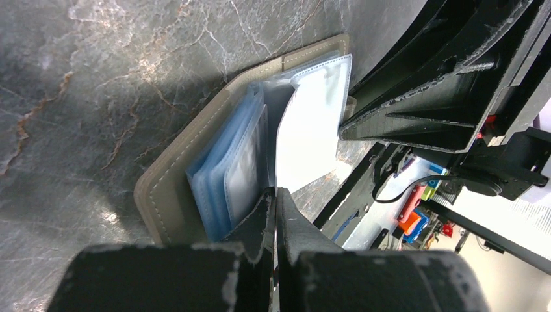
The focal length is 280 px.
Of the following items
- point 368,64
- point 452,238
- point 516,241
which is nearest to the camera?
point 368,64

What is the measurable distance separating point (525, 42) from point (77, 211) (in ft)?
0.630

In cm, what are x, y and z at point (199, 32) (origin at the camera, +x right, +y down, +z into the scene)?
(-3.0, -4.7, 10.5)

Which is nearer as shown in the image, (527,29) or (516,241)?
(527,29)

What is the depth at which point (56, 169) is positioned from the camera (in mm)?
90

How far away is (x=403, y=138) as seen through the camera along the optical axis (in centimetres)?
19.1

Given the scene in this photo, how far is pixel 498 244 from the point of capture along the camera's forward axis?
325.3 cm

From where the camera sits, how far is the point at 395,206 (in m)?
0.606

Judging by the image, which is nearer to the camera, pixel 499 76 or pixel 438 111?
pixel 499 76

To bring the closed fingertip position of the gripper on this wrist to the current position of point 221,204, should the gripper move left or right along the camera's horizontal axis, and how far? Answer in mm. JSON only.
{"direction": "left", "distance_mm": 22}

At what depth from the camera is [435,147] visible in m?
0.185

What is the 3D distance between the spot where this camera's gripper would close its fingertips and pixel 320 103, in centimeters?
6.2

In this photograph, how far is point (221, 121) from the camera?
13.1cm

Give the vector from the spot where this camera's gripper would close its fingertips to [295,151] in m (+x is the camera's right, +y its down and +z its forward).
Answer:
(0.012, -0.022, 0.029)

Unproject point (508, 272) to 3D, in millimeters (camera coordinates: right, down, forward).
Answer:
(2853, 1433, 3485)

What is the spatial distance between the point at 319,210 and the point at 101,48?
0.782 feet

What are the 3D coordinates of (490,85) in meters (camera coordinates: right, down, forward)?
(0.106, -0.036, 0.141)

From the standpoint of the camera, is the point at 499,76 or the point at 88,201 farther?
the point at 499,76

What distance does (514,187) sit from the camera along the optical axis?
0.311 metres

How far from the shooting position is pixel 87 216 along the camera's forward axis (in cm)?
10.5

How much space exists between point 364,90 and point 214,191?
0.131 metres

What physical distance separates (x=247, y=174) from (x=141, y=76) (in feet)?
0.192

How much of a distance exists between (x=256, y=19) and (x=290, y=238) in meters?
0.093

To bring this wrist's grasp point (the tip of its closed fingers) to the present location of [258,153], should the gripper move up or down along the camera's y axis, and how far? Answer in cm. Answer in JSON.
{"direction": "up", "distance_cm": 2.0}

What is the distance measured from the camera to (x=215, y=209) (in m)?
0.117

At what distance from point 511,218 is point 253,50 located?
4603 millimetres

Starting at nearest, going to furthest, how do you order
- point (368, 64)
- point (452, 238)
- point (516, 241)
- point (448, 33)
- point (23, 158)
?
point (23, 158), point (448, 33), point (368, 64), point (516, 241), point (452, 238)
